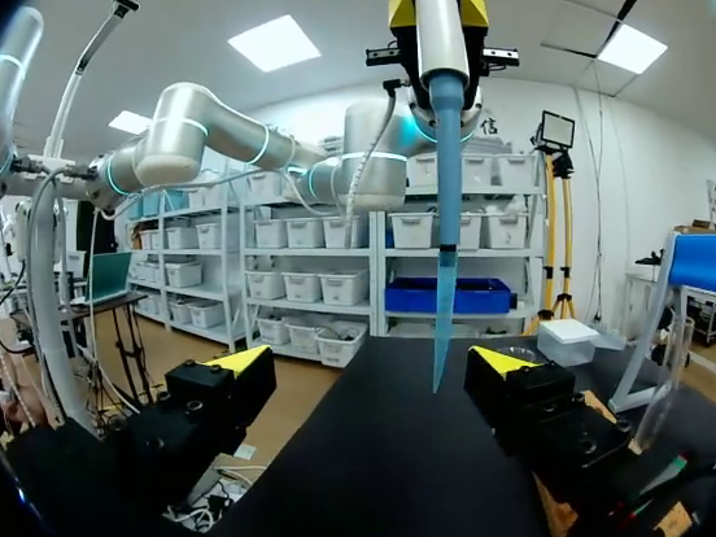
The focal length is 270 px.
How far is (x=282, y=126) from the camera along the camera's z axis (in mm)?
2607

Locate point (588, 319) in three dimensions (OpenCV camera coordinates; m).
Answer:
(2.125, 0.519, 1.843)

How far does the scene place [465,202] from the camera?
2016mm

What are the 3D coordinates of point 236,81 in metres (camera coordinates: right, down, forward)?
(-1.259, -1.854, 2.078)

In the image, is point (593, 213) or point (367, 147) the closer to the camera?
point (367, 147)

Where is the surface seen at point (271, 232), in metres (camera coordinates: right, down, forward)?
(-0.713, -0.288, 2.167)

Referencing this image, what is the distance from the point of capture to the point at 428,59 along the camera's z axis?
0.10 metres

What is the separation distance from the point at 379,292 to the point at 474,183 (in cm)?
99.2

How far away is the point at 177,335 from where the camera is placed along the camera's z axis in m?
2.61

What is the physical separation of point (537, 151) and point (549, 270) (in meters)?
0.81

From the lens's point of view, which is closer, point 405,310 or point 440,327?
point 440,327

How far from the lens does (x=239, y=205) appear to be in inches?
92.83

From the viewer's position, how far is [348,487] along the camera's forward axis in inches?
8.82

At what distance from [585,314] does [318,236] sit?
2.50m

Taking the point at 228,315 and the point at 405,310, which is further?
the point at 228,315

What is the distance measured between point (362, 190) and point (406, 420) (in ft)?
1.11

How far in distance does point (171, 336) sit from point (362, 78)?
343.8cm

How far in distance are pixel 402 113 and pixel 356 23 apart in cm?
190.3

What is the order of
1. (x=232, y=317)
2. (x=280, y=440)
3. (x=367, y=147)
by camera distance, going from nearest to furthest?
(x=367, y=147) → (x=280, y=440) → (x=232, y=317)

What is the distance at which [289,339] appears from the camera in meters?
2.30

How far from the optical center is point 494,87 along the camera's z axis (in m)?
1.93

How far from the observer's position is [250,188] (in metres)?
2.19

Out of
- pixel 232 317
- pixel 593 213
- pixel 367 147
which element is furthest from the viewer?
pixel 232 317
